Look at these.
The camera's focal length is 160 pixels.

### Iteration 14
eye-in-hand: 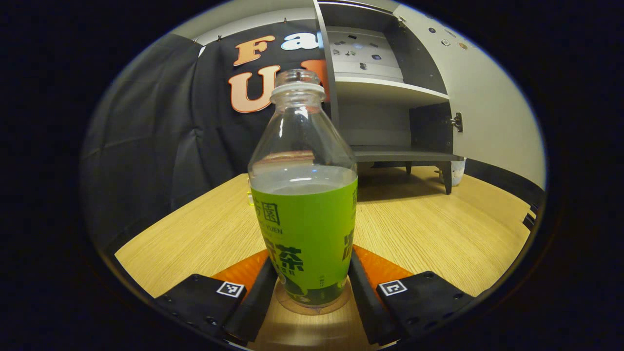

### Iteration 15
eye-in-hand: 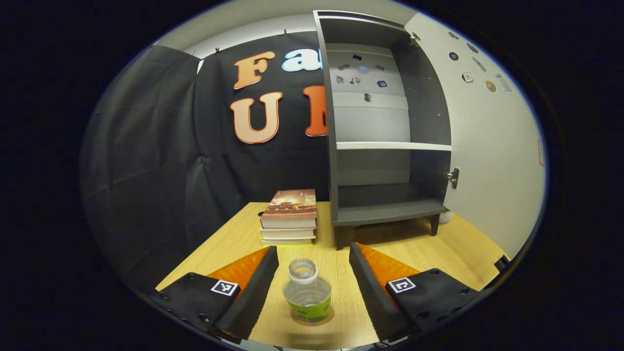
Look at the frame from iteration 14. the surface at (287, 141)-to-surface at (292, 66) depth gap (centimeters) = 55.7
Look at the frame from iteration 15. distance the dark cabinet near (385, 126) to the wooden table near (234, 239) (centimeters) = 79.8
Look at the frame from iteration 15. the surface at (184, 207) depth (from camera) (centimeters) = 65.8
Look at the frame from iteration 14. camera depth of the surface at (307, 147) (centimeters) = 7.7
